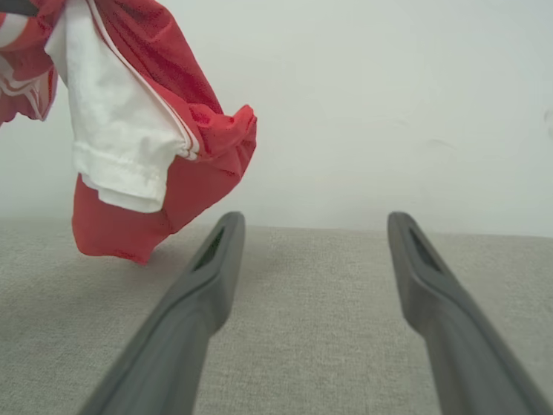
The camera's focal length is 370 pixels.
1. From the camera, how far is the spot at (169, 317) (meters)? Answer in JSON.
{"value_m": 0.076}
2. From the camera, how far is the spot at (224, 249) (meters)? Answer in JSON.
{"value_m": 0.092}
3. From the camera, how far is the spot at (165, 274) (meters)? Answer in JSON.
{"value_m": 0.350}
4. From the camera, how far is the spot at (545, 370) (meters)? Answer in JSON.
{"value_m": 0.231}
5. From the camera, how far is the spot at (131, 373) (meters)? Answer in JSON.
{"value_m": 0.064}
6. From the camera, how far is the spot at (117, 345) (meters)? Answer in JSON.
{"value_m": 0.272}
